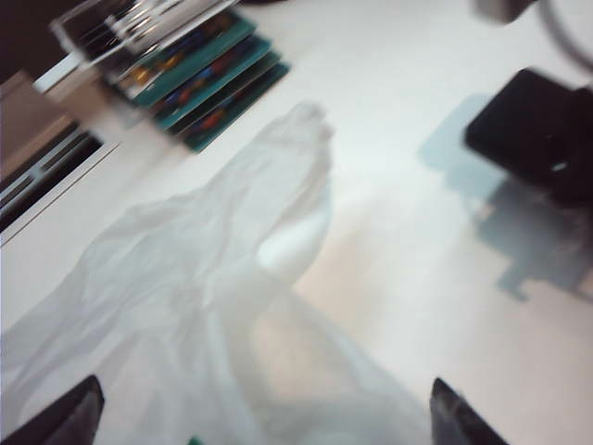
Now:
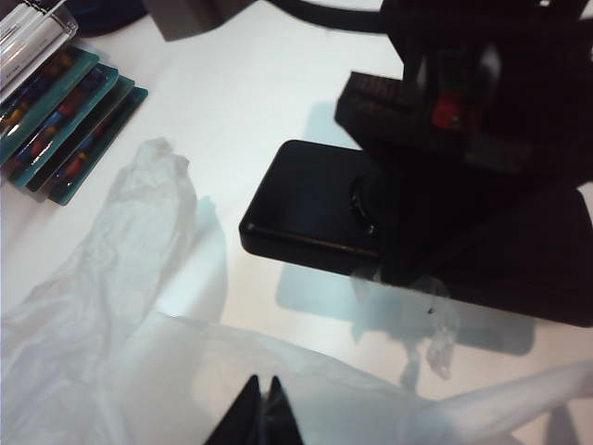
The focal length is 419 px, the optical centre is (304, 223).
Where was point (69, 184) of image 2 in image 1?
[202, 137]
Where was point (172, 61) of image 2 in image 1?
[319, 43]
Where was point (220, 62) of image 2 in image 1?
[367, 53]
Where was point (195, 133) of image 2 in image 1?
[329, 115]
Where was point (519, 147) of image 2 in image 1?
moved
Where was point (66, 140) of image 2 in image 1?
[210, 96]
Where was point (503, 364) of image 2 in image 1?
out of view
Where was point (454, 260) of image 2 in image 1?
out of view
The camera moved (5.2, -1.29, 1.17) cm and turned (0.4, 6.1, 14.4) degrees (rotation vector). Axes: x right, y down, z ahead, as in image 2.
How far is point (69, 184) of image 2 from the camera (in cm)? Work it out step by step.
Same point in image 1: (202, 137)
Lens distortion: small
With the camera's turn undone = (202, 137) rotated by (-0.4, -6.1, -14.4) degrees = (135, 172)
Parallax in x = 135 - 69 = 66 px
Pixels from centre = 135 - 304 = -169 px
Depth = (focal length × move right - pixels from centre × move ahead) / parallax = (419 × 5.2 - (-169) × 1.17) / 66 = (2178.8 - (-197.73)) / 66 = 2376.53 / 66 = 36.0 cm
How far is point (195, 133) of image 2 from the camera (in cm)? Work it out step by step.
Same point in image 1: (329, 115)
Lens distortion: small
With the camera's turn undone = (329, 115) rotated by (-0.4, -6.1, -14.4) degrees = (257, 121)
Parallax in x = 257 - 195 = 62 px
Pixels from centre = 257 - 304 = -47 px
Depth = (focal length × move right - pixels from centre × move ahead) / parallax = (419 × 5.2 - (-47) × 1.17) / 62 = (2178.8 - (-54.99)) / 62 = 2233.79 / 62 = 36.0 cm
